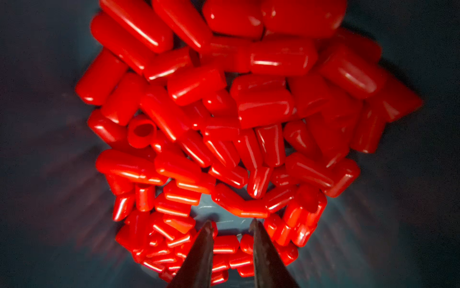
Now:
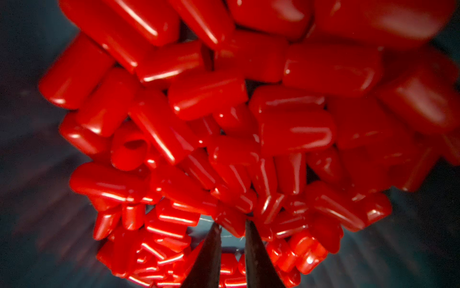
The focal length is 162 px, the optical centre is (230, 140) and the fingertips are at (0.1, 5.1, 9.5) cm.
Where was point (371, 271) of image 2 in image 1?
[357, 238]
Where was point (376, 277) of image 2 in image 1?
[362, 244]
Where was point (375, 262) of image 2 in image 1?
[359, 228]
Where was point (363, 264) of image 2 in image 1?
[349, 231]
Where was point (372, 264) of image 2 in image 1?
[357, 230]
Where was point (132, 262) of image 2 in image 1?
[145, 245]
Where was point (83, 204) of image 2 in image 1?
[103, 190]
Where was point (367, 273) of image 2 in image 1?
[354, 241]
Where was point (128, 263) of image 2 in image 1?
[142, 246]
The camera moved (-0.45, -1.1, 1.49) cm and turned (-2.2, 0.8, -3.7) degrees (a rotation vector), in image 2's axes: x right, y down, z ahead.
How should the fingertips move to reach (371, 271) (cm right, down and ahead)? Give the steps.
Same point in image 1: (357, 238)
Lens distortion: small
Without the rotation = (357, 238) rotated by (2.2, -0.8, 3.7) degrees = (344, 236)
Shift in y = 236 - 271 = -35 px
Pixels from centre = 236 - 140 = 96 px
Depth = (focal length × move down - pixels from centre × move ahead) / shift = (162 × (-1.1) - 96 × 1.49) / (-35) = (-178.2 - 143.04) / (-35) = -321.24 / (-35) = 9.2 cm
Right of the camera ≈ 8.0 cm
Down from the camera ≈ 7.0 cm
From the fingertips = (right, down, depth) - fingertips = (8.0, 7.0, 9.2) - (0.1, 5.1, 9.5) = (7.9, 1.9, -0.3) cm
Between the fingers? no
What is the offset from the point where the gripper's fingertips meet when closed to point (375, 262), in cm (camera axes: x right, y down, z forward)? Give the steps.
Same point in image 1: (359, 228)
Lens distortion: small
Without the rotation = (359, 228) rotated by (2.2, -0.8, 3.7) degrees = (347, 227)
Shift in y = 227 - 262 = -35 px
Pixels from centre = 227 - 140 = 87 px
Depth = (focal length × move down - pixels from centre × move ahead) / shift = (162 × (-1.1) - 87 × 1.49) / (-35) = (-178.2 - 129.63) / (-35) = -307.83 / (-35) = 8.8 cm
Right of the camera ≈ 7.9 cm
Down from the camera ≈ 6.2 cm
From the fingertips = (right, down, depth) - fingertips = (7.9, 6.2, 8.8) - (0.1, 5.1, 9.5) = (7.8, 1.1, -0.7) cm
Between the fingers? no
